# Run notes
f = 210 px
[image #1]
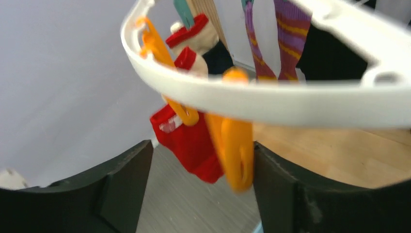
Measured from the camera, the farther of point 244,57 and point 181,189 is point 244,57.
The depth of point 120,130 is 27.5 inches.
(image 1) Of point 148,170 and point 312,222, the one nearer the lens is point 312,222.
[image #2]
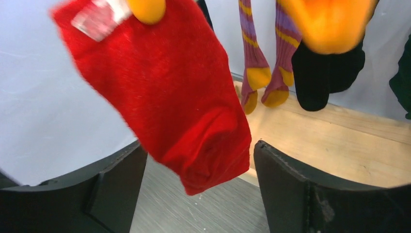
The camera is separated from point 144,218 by 18.7 inches.
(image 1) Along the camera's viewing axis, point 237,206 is 20.7 inches out.
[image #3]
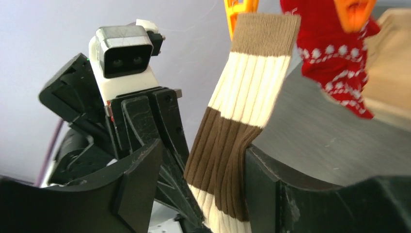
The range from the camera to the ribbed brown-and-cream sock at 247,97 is 5.3 inches.
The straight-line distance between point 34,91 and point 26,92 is 0.7 inches.
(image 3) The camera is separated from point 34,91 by 19.7 inches.
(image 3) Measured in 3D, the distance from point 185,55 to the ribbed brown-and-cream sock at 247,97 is 19.7 inches.
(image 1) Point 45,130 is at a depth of 21.4 inches.
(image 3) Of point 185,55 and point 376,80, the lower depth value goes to point 376,80.
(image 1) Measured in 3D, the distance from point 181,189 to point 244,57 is 20.3 inches.
